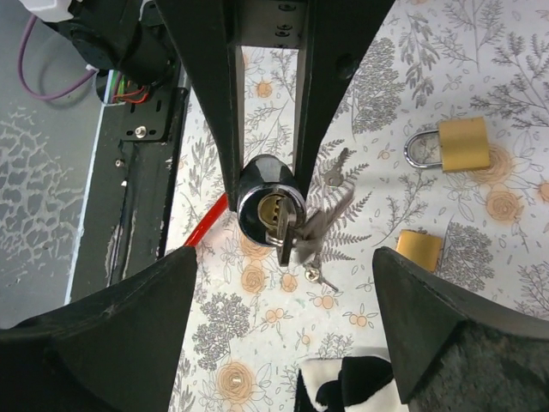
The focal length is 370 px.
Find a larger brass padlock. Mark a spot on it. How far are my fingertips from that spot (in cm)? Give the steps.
Where the fingertips would meet: pixel (284, 256), depth: about 14.9 cm
Larger brass padlock: pixel (463, 132), depth: about 33.7 cm
Forward = object depth - fingertip depth = 33.7 - 14.9 = 18.8 cm
Right of the fingertips: about 16.2 cm
Down from the fingertips: about -8.9 cm
Straight-line distance = sqrt(forward^2 + right^2 + down^2) = sqrt(18.8^2 + 16.2^2 + (-8.9)^2) = 26.4 cm
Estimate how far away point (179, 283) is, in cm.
12.8
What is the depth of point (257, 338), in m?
0.38
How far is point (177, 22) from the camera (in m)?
0.11
